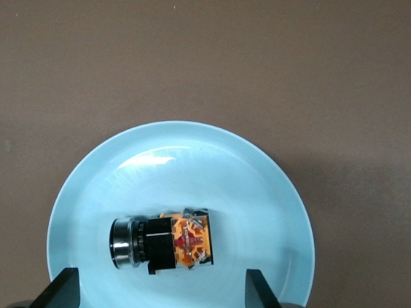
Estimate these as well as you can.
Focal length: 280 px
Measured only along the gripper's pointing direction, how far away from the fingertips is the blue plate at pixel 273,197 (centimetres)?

3.4 centimetres.

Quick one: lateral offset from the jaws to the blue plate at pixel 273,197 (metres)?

0.074 metres to the right.

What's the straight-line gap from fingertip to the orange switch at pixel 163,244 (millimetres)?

27 millimetres.

